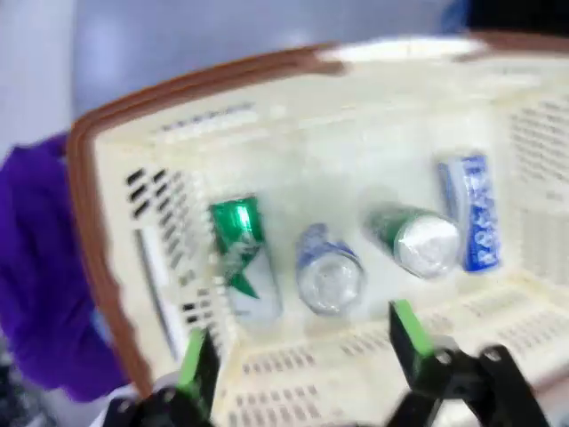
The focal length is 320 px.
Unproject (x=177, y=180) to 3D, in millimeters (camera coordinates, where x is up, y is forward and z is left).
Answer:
(35, 284, 100)

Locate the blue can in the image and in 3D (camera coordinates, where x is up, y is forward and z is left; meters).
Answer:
(471, 213), at (0.005, 0.294, -0.192)

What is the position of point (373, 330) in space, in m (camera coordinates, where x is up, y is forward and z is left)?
(-0.127, 0.342, -0.100)

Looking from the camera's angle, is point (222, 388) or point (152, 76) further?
point (152, 76)

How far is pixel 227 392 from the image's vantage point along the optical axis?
0.911 feet

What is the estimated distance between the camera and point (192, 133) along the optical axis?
0.790 feet

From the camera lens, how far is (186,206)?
11.76 inches

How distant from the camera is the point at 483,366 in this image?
0.080 metres

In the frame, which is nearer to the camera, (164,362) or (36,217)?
(164,362)

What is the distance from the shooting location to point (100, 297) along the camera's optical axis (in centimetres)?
15.8

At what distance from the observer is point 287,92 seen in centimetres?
18.0

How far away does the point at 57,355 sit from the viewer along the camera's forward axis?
57.0 cm

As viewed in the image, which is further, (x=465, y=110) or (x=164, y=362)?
(x=465, y=110)

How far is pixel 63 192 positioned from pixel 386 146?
63.3cm

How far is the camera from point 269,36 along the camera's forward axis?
1.159 metres

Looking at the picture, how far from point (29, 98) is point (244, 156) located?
1.442 metres

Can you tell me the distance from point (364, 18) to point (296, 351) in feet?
4.173

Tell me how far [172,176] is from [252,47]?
1112 mm
